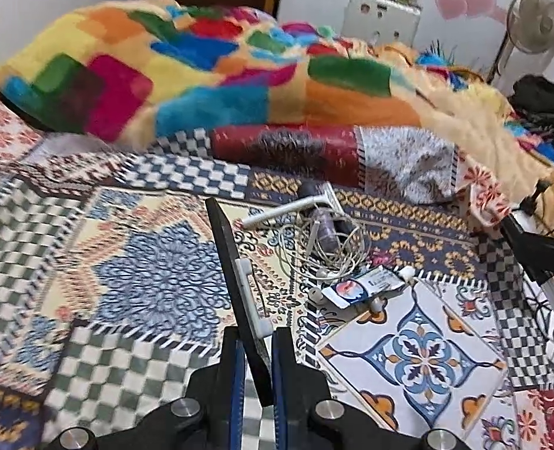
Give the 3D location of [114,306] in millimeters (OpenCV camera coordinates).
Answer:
(-133, 66, 270)

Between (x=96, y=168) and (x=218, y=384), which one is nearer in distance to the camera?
(x=218, y=384)

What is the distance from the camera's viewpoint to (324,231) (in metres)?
0.350

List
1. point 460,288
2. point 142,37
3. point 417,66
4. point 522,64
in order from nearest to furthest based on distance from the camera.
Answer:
point 460,288
point 142,37
point 417,66
point 522,64

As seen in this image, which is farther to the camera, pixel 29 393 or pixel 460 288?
pixel 460 288

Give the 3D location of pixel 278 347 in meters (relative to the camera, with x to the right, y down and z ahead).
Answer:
(0.001, 0.036, 0.103)

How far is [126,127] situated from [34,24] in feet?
4.220

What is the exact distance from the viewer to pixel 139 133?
0.517m

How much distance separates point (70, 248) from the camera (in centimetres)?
30.5

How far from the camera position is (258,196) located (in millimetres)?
397

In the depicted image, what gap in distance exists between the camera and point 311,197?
363 millimetres

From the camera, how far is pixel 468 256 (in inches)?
15.30

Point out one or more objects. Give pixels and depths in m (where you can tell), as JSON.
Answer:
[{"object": "standing fan", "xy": [536, 13]}, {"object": "white razor", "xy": [277, 211], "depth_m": 0.355}, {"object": "flat black card", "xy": [236, 281], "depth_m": 0.121}, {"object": "bright multicoloured blanket", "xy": [200, 63], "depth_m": 0.609}, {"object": "crumpled wrapper", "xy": [362, 288], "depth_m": 0.310}]

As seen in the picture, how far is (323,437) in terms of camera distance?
70 mm

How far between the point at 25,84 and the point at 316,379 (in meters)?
0.718

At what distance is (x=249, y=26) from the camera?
2.746ft

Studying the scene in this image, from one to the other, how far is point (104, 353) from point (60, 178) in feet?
0.813

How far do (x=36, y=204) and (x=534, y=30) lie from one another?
80.05 inches
